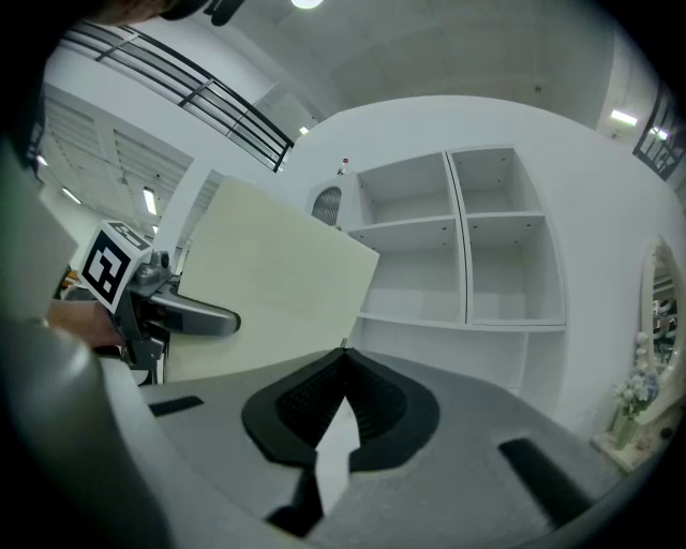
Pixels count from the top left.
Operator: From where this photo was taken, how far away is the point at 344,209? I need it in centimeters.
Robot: around 66.2 cm
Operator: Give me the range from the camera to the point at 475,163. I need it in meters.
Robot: around 0.475 m
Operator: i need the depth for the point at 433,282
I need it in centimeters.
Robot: around 62.5 cm
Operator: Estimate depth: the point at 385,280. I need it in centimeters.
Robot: around 74.3 cm
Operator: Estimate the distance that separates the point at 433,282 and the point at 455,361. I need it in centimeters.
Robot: around 32.6 cm
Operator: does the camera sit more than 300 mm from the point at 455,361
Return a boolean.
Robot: true
